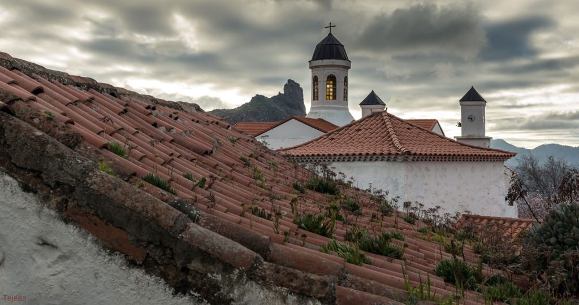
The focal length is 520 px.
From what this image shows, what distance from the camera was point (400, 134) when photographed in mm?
18547

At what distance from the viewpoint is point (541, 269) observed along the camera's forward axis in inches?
190

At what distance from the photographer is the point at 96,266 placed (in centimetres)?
310

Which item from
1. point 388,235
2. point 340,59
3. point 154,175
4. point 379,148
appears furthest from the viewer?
point 340,59

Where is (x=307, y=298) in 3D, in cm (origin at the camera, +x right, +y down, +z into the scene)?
(11, 86, 304)

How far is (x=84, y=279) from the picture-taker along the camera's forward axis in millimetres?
3098

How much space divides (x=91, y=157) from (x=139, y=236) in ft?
3.62

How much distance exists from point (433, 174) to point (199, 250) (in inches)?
611

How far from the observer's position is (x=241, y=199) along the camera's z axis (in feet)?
17.3

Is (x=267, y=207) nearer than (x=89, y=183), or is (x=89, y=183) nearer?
(x=89, y=183)

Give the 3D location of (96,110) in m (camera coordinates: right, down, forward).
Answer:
(-2.12, -0.46, 5.67)

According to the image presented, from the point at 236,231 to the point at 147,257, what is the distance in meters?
0.63

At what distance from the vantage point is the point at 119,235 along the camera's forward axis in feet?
10.2

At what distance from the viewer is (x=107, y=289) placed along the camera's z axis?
3.10 m

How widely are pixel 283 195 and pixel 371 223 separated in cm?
117

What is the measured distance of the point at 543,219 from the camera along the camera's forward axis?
5.59 meters

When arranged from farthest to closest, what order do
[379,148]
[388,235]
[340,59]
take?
[340,59]
[379,148]
[388,235]

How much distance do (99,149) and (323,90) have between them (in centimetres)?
3728

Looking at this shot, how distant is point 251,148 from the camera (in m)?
9.38

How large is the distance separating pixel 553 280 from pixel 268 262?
2.77m

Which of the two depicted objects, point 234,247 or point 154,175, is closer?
point 234,247

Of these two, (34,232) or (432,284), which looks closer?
(34,232)

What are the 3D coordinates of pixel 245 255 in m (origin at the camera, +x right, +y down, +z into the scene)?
(-0.27, 0.62, 3.12)
